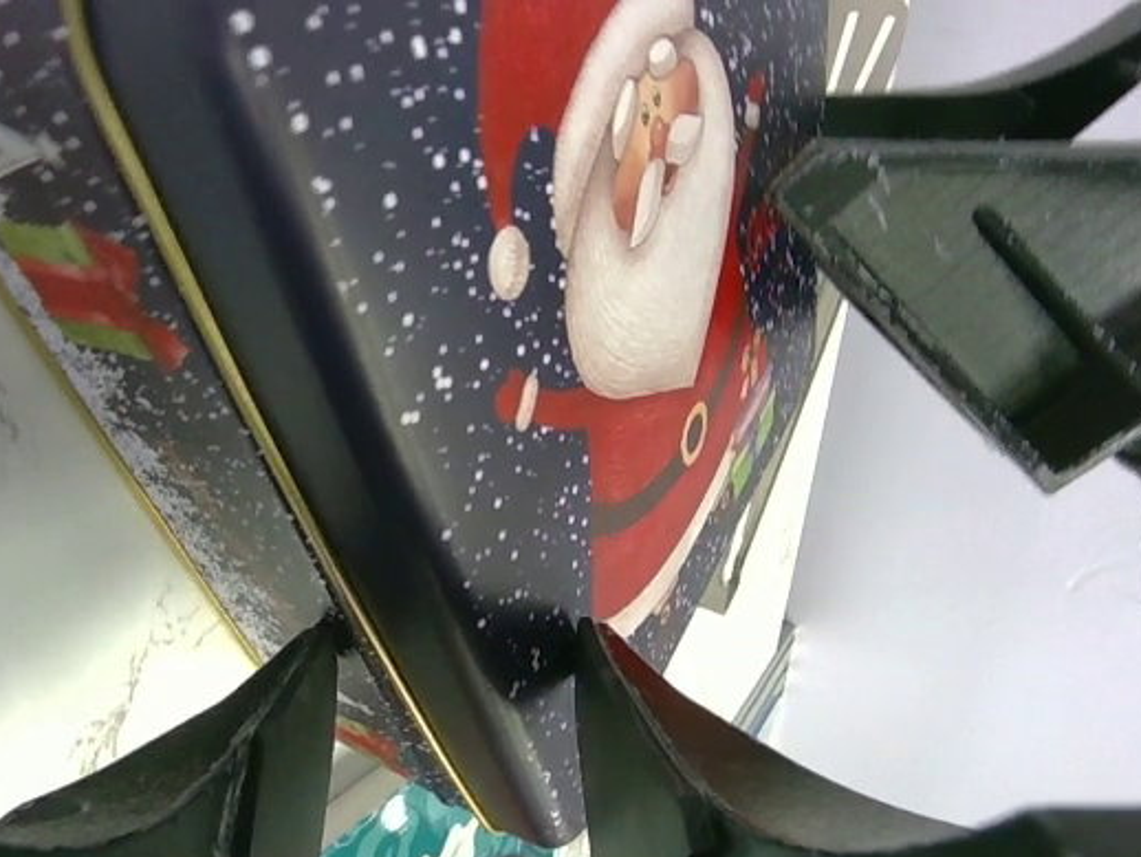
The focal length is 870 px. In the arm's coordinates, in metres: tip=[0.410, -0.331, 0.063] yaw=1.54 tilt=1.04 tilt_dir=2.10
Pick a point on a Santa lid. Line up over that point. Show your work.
Santa lid: pixel (560, 60)
Spot straight below the gripper: (451, 640)
Offset right in the picture ≈ -0.002 m
Offset up in the picture ≈ 0.088 m
Picture right, in the arm's axes = (cos(yaw), sin(yaw)) = (cos(1.54), sin(1.54)) = (0.031, 1.000)
Picture up, in the arm's axes = (-sin(yaw), cos(yaw)) = (-1.000, 0.031)
Move = offset right * picture right + offset up * picture up = -0.002 * (0.031, 1.000) + 0.088 * (-1.000, 0.031) = (-0.088, 0.001) m
Target = tip + move = (0.410, -0.331) + (-0.088, 0.001) = (0.322, -0.330) m
Distance to move = sqrt((-0.088)^2 + 0.001^2) = 0.088 m
Lined up to begin with (within 0.02 m)? 0.088 >= 0.02, so no
